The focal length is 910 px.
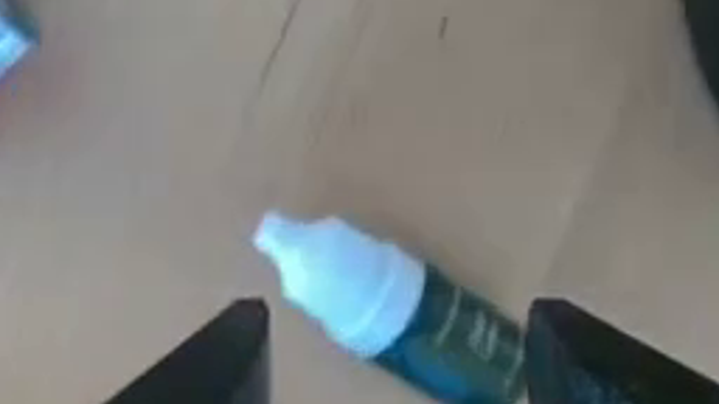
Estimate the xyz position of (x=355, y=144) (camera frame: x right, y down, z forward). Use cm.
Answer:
(-0.1, -0.9, 14.5)

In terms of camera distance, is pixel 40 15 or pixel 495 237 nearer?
pixel 40 15

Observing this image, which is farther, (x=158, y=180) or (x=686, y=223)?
(x=686, y=223)

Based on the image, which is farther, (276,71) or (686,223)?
(686,223)

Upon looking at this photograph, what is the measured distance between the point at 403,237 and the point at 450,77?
0.088 ft

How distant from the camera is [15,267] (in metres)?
0.14

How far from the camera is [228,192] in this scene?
142 millimetres

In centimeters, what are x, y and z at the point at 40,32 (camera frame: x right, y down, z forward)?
(-4.6, -2.5, 13.0)

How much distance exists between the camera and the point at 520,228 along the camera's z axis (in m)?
0.16

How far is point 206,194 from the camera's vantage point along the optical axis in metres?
0.14

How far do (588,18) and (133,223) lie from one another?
7.9 cm

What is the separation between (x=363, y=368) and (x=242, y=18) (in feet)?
0.20

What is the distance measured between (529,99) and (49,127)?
0.07 m

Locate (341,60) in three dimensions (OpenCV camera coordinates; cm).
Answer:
(-0.3, -2.2, 14.2)

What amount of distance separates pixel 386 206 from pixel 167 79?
0.04 meters

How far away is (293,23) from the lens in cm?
13.9

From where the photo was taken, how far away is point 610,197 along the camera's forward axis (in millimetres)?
158

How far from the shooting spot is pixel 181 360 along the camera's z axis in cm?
8.8

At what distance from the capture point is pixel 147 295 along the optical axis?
0.14 meters

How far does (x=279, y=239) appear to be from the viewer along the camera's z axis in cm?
14.3
